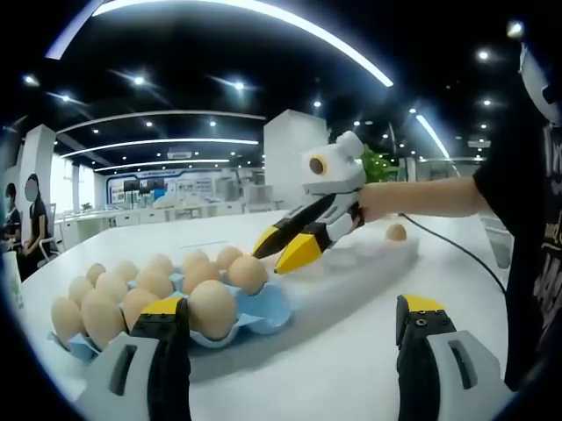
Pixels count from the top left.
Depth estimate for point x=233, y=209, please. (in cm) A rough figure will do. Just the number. 283
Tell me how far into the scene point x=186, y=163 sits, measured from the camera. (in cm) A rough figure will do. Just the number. 526
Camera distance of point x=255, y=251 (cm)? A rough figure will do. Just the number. 22
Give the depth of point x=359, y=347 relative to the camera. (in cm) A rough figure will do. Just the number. 11
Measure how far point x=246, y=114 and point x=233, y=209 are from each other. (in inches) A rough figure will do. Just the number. 90
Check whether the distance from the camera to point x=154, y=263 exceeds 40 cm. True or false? false
